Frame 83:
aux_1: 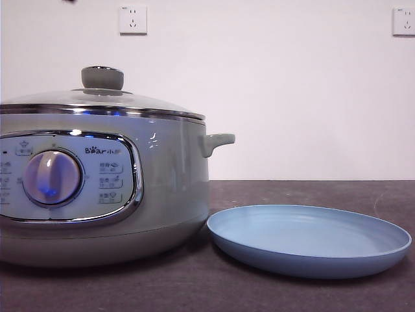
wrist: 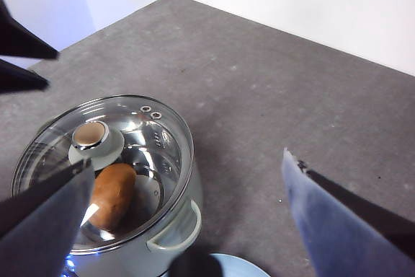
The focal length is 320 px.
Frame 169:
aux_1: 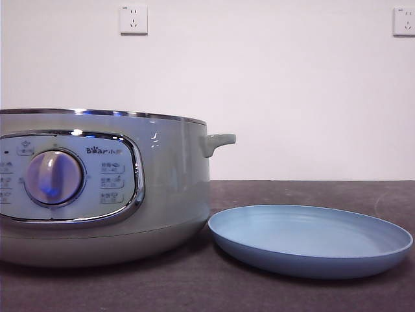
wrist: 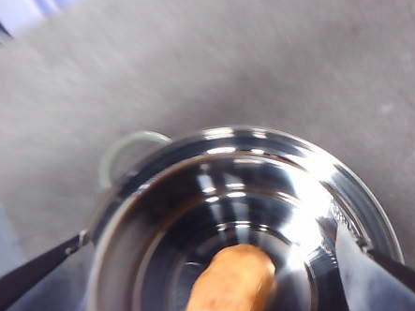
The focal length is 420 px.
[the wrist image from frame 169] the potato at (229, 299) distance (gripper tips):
0.194 meters.
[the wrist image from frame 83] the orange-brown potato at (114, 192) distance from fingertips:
0.331 meters.
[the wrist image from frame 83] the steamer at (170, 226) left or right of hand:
Left.
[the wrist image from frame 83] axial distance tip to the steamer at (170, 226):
0.186 meters.
